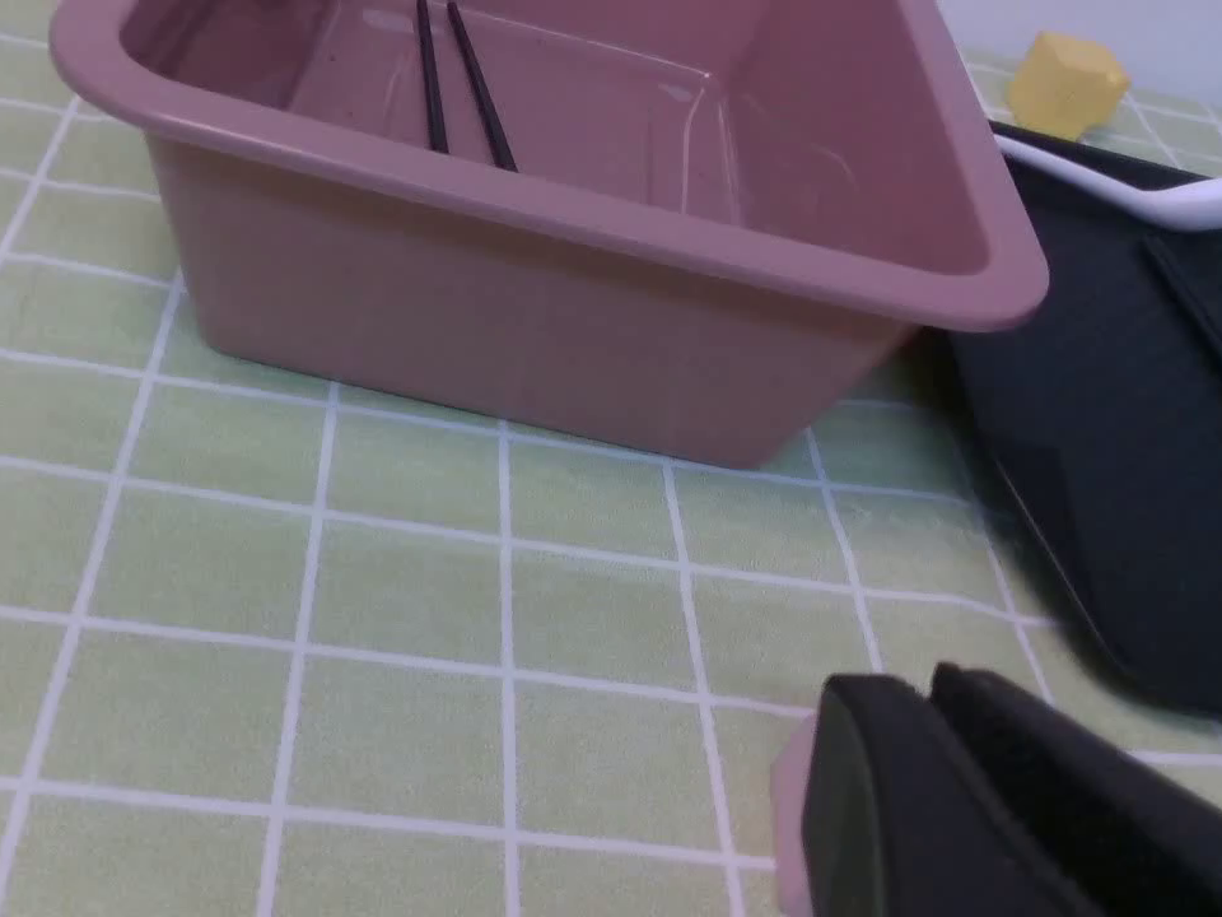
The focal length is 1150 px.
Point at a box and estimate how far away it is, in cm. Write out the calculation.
Pixel: (542, 280)
Opposite edges: (173, 233), (1032, 233)
Size in pixels = 1032 - 173 = 859 px
Actual size ≈ 20.2 cm
Depth = focal length · actual size / size in pixels = 1150 · 20.2 / 859 = 27.0 cm
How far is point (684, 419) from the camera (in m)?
0.30
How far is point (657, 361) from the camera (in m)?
0.28
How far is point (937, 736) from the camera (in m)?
0.10
